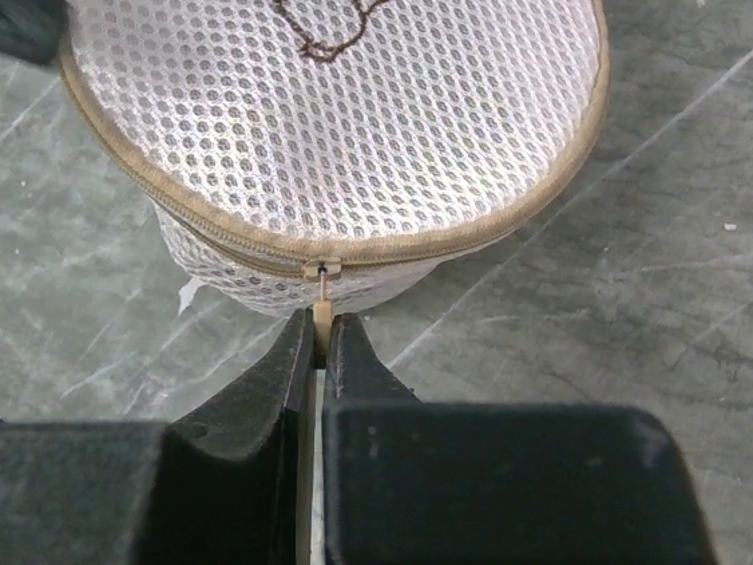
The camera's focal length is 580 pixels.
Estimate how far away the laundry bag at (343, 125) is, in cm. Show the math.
Physical span ≈ 13.8 cm
Edge pixels: (90, 125), (598, 125)
Span in the image = 598 - 90 = 508 px
Depth = focal length × physical span / span in the image = 580 × 13.8 / 508 = 15.8 cm
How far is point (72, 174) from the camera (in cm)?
35.0
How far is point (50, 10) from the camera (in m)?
0.118
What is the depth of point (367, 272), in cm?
14.7
